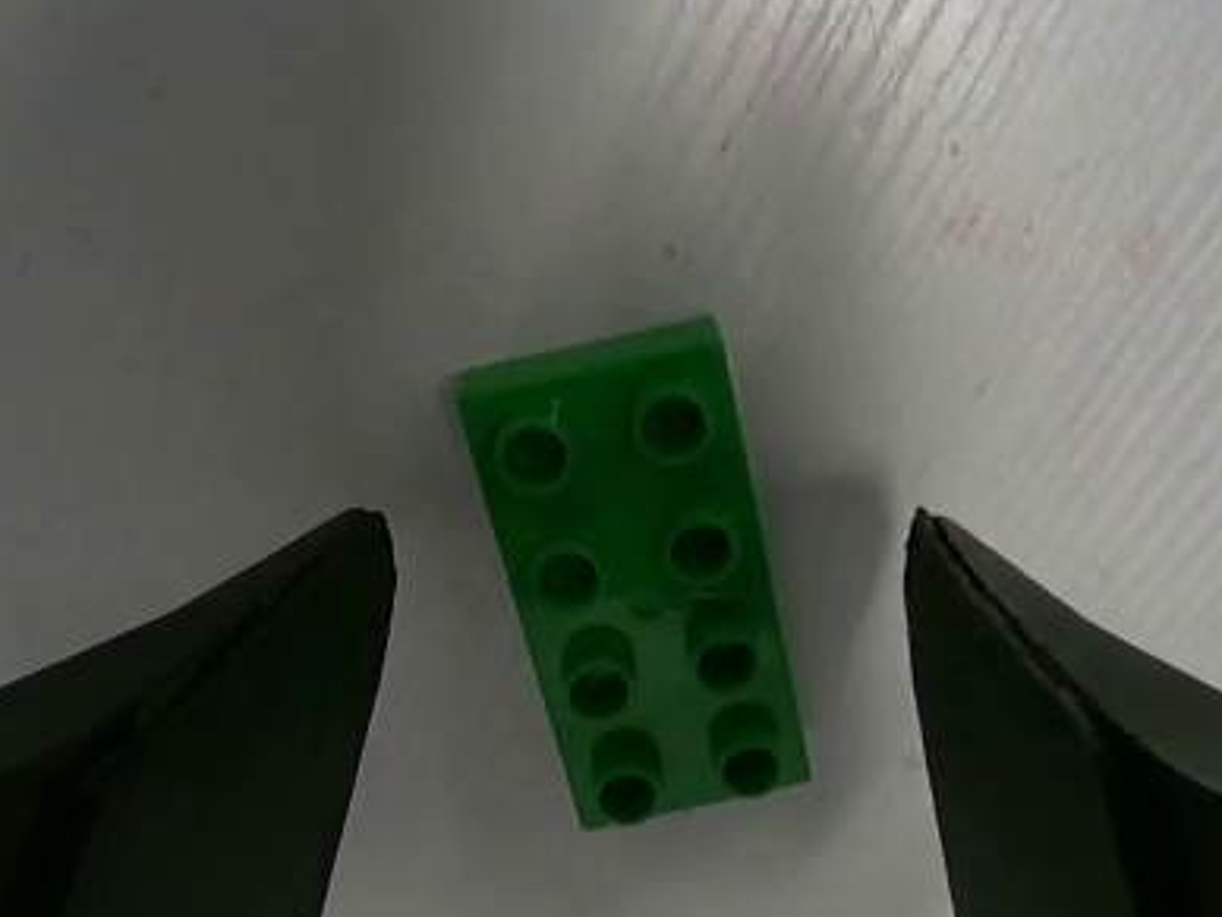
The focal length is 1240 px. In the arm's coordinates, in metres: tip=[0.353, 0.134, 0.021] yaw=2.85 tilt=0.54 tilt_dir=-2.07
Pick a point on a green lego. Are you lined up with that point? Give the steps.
Green lego: at (609, 449)
Spot straight below the gripper: (644, 534)
Error right in the picture ≈ -0.003 m
Error up in the picture ≈ 0.011 m
Picture right, in the arm's axes = (cos(yaw), sin(yaw)) = (cos(2.85), sin(2.85)) = (-0.958, 0.287)
Picture up, in the arm's axes = (-sin(yaw), cos(yaw)) = (-0.287, -0.958)
Move = error right · picture right + error up · picture up = -0.003 · (-0.958, 0.287) + 0.011 · (-0.287, -0.958) = (0.000, -0.011) m
Target = tip + move = (0.353, 0.134) + (0.000, -0.011) = (0.353, 0.123) m
Distance to move = √(0.000² + (-0.011)²) = 0.011 m
Lined up (within 0.02 m)? 0.011 < 0.02, so yes
